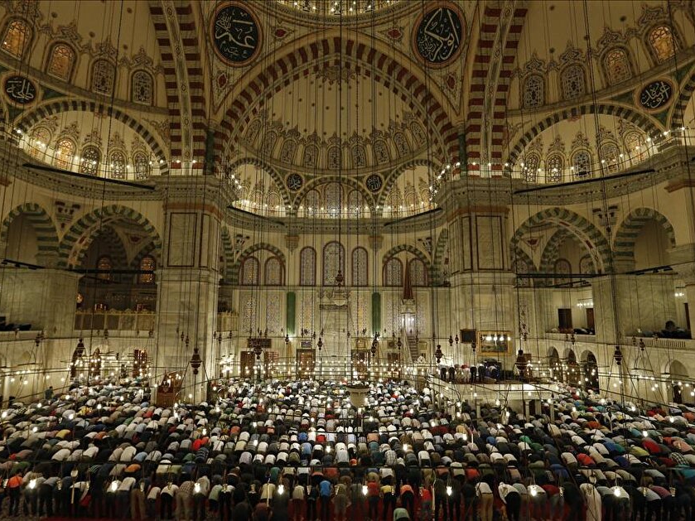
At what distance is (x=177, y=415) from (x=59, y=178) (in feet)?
37.9

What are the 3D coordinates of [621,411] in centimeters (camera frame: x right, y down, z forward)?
(891, 490, 1353)

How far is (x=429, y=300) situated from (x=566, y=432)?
43.0 feet

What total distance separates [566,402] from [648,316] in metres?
6.40

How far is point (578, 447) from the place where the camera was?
931cm

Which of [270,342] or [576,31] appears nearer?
[576,31]

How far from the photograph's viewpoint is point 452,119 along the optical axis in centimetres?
1646

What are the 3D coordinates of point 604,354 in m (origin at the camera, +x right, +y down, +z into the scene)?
(10.81, 3.94, 17.52)

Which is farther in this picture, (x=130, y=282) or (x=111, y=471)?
(x=130, y=282)

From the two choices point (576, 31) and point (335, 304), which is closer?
point (576, 31)

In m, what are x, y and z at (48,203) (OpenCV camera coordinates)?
(-12.35, -2.36, 16.88)

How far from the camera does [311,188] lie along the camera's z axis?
23974mm

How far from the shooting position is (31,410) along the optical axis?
12.8m

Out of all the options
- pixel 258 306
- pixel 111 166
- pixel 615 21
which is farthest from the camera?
pixel 258 306

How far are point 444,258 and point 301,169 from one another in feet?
31.4

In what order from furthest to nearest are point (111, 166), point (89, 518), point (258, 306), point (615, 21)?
point (258, 306) > point (111, 166) > point (615, 21) > point (89, 518)

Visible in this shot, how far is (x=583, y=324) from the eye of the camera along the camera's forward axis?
23193 millimetres

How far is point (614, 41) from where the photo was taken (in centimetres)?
1528

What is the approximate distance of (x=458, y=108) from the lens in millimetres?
16262

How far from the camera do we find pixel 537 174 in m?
19.4

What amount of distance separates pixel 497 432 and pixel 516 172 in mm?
12403

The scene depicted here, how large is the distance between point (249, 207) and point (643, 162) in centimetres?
1846

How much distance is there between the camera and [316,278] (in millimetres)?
23338
